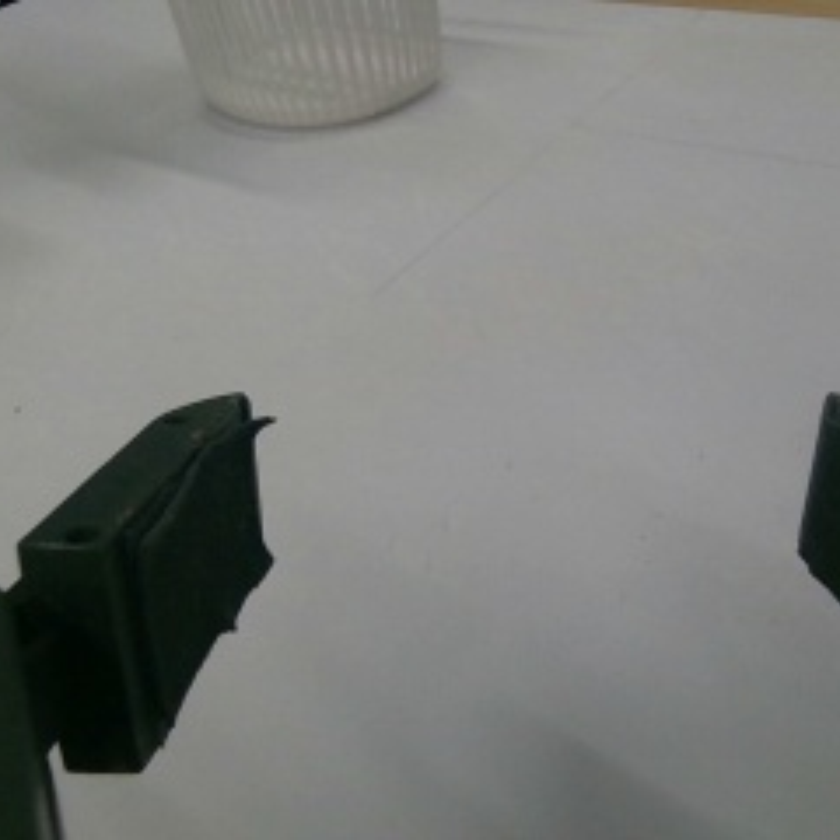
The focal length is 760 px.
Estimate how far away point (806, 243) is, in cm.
23.6
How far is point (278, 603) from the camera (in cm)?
16.3
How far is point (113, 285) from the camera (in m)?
0.263
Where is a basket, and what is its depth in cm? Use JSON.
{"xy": [306, 54], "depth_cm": 31.1}
